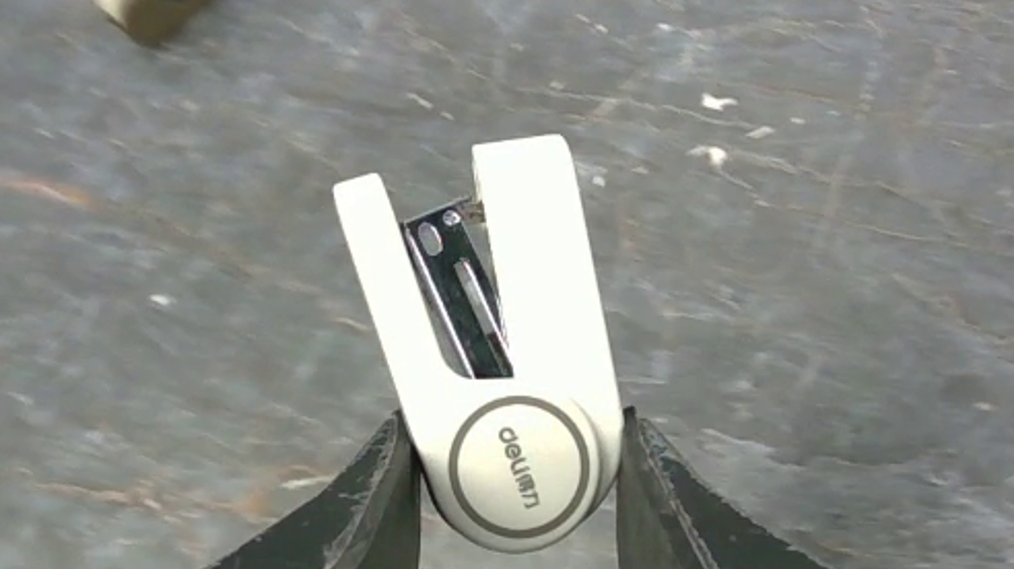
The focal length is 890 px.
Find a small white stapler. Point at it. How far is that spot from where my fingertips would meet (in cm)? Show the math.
Where the fingertips would meet: at (522, 437), depth ≈ 15.0 cm
Small white stapler: at (514, 421), depth ≈ 13.2 cm
Forward = object depth − fingertip depth = 13.2 − 15.0 = -1.8 cm
Right of the fingertips ≈ -0.1 cm
Down from the fingertips ≈ -0.4 cm
Total distance = √(forward² + right² + down²) = √((-1.8)² + (-0.1)² + (-0.4)²) = 1.8 cm
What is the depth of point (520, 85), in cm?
35.6
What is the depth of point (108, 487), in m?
0.315
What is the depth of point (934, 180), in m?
0.285
